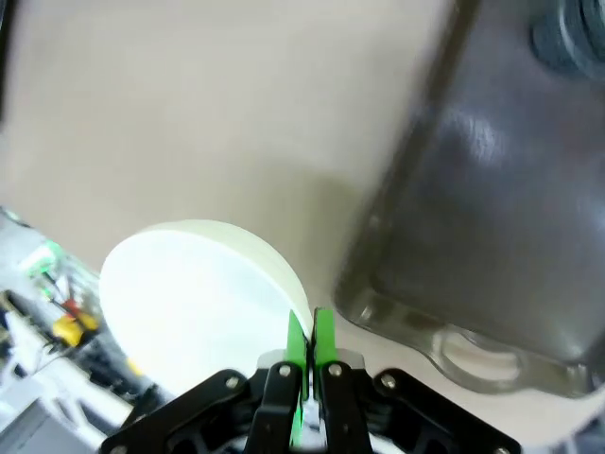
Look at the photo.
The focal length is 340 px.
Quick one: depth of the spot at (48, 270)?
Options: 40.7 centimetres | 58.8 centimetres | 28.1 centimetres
58.8 centimetres
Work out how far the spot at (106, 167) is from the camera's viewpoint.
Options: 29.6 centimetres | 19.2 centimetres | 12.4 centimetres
29.6 centimetres
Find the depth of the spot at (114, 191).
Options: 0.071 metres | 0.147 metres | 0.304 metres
0.304 metres
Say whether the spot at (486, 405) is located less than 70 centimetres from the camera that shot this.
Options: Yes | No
Yes
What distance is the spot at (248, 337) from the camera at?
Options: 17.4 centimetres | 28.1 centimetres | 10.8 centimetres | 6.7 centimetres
17.4 centimetres
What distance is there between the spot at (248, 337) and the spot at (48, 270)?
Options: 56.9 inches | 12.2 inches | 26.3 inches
26.3 inches
